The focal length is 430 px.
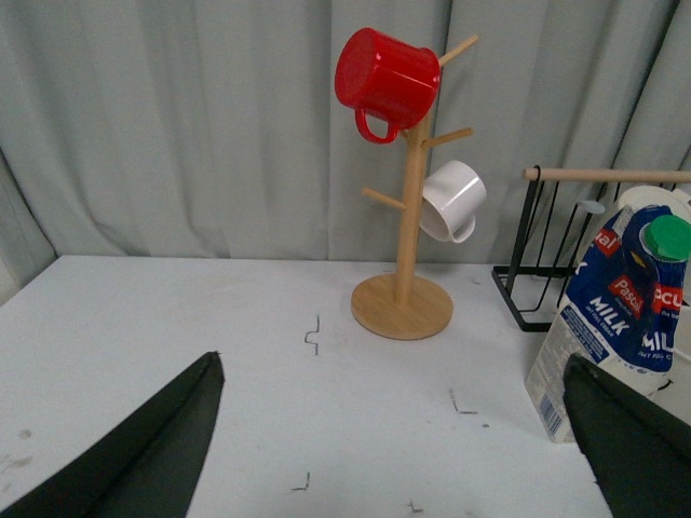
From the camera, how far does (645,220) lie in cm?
30.4

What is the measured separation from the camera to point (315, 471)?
35.4cm

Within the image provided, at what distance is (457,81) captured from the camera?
47.0cm

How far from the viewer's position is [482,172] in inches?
21.17

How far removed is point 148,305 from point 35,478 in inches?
9.20

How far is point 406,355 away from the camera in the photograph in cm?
47.6

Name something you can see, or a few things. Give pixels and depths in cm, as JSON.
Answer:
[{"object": "milk", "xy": [617, 324], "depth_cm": 33.4}]

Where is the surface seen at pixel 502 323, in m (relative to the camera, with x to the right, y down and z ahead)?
(0.192, 0.070, 0.526)

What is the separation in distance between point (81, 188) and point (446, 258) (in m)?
0.514

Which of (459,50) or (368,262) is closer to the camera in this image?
(459,50)

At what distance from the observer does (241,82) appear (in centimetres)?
47.5

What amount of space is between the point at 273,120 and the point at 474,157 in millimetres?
245

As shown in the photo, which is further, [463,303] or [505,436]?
[463,303]

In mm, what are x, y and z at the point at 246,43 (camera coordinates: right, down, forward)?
(-105, -235, 454)

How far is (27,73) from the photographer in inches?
18.66

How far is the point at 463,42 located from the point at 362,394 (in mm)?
355

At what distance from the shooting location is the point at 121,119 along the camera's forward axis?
1.628ft

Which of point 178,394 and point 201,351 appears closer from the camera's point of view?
point 178,394
